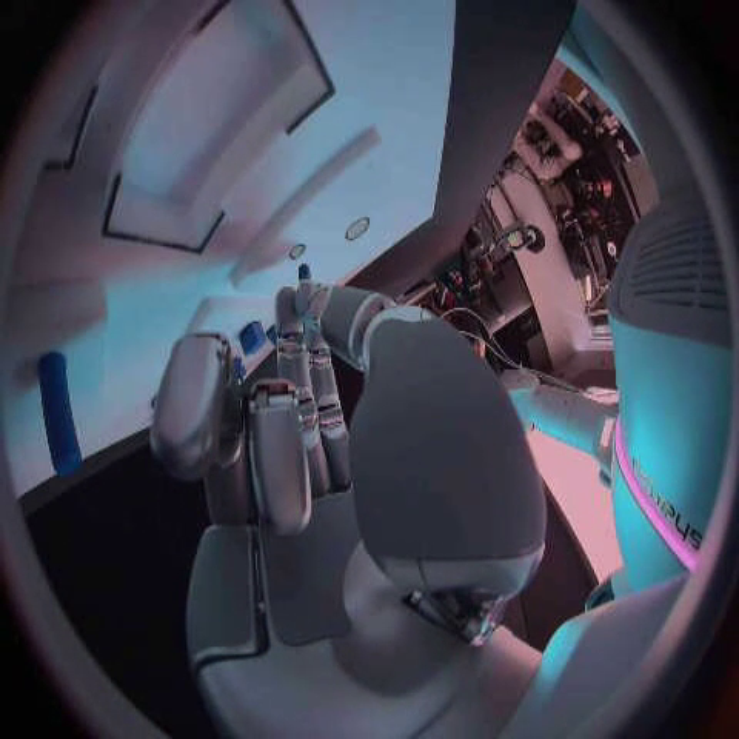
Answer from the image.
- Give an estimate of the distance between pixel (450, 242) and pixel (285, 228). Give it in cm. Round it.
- A string stretched from pixel (450, 242) to pixel (285, 228) would measure 41 centimeters.
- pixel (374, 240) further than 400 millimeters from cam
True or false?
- False
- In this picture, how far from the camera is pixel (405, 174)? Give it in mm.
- From the viewpoint of this photo, pixel (405, 174) is 127 millimeters away.
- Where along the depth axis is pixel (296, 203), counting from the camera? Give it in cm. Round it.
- The camera is separated from pixel (296, 203) by 9 centimeters.
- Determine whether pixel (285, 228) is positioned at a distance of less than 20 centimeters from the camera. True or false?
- True
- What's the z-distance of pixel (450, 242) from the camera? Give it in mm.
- From where the picture was taken, pixel (450, 242) is about 397 millimeters away.
